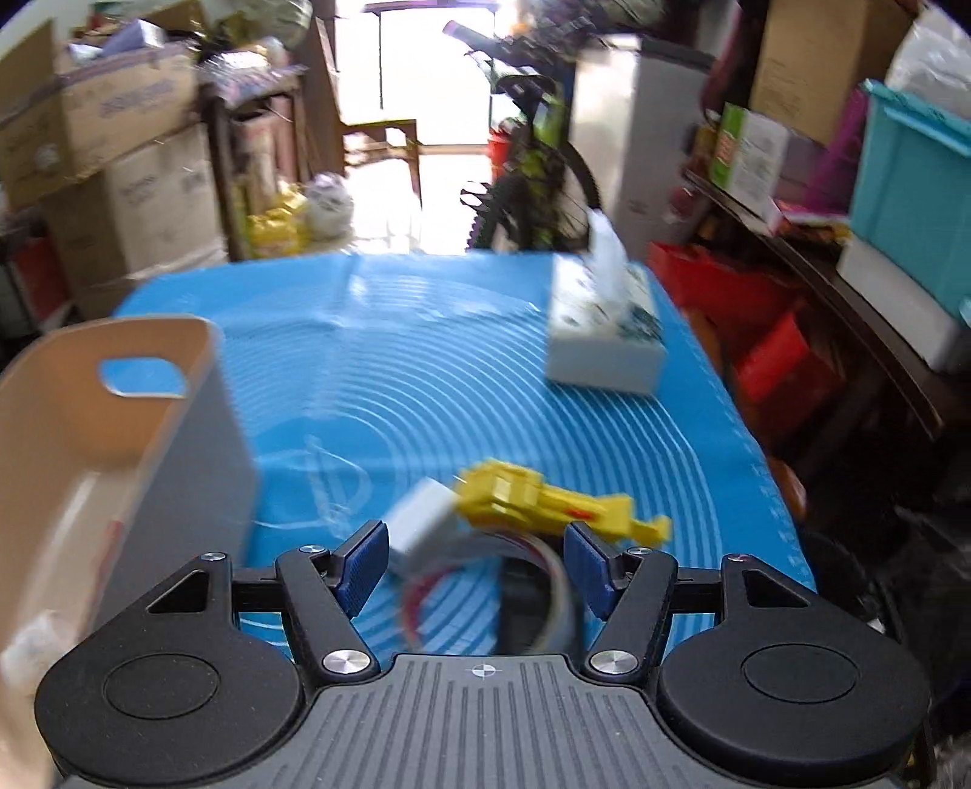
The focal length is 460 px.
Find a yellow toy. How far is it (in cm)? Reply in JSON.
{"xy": [546, 500], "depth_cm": 22.5}
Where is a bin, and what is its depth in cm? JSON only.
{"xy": [122, 425], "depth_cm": 25.3}
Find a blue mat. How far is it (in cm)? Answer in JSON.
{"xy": [424, 377], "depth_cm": 35.2}
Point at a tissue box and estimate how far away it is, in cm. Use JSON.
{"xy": [607, 339], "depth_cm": 31.4}
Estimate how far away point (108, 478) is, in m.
0.258
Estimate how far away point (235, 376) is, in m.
0.348
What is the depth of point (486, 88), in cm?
235.0
